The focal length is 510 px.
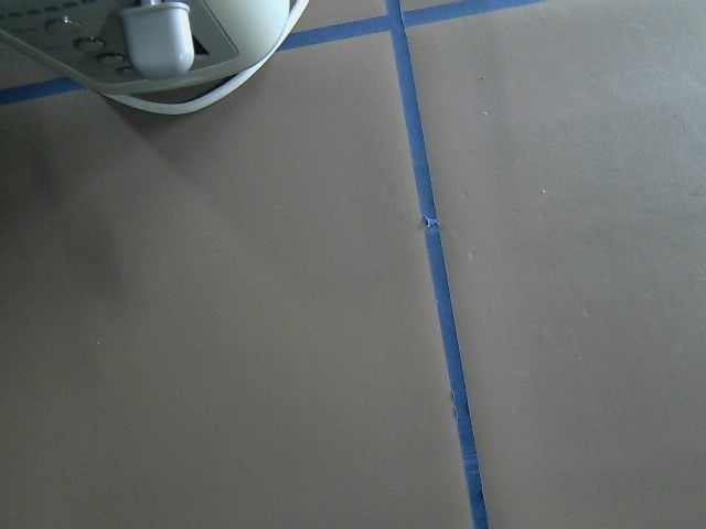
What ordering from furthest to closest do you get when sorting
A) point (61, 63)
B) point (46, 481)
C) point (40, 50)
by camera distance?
point (46, 481)
point (61, 63)
point (40, 50)

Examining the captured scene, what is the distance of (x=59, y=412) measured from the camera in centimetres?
35.3

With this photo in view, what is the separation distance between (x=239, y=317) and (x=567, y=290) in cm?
22.0

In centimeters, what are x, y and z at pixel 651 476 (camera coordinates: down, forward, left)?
(14.2, 34.7, -20.2)

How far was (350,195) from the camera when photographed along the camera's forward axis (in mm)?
341

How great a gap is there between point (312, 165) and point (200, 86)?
89 millimetres

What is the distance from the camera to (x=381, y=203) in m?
0.34

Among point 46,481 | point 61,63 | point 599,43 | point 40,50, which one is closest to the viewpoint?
point 40,50

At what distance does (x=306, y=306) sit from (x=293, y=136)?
114mm

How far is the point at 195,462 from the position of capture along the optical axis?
353 mm

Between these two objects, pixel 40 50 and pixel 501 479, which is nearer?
pixel 40 50

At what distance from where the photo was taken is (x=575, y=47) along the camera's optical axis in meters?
0.33

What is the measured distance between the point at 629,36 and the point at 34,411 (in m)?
0.47

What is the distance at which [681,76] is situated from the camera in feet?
1.09

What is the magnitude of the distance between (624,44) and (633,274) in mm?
150

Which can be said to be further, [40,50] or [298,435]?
[298,435]

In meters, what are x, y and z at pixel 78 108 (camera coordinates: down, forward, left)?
(-0.106, 0.340, 0.183)

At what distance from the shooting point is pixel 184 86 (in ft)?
1.06

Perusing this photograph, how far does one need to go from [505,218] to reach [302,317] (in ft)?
0.49

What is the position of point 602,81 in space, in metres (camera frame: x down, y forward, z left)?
(-0.122, 0.333, -0.162)

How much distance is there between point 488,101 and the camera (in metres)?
0.34

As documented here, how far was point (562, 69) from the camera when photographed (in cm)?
33.3

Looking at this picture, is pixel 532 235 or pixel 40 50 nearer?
pixel 40 50
